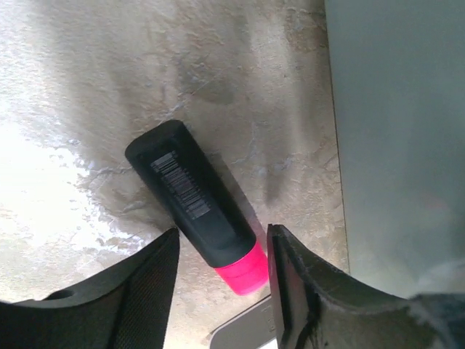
Distance from camera: which is greater, the pink cap at (244, 274) or the pink-and-black marker at (165, 155)? Answer in JSON. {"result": "pink cap"}
Can you estimate how wide the pink-and-black marker at (165, 155) actually is? In millimeters, please. Roughly is fine. Answer in JSON. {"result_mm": 26}
How distant is the pink-and-black marker at (165, 155) from the pink cap at (244, 274)? In millimeters, please. Roughly is fine. Answer in JSON. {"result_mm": 81}
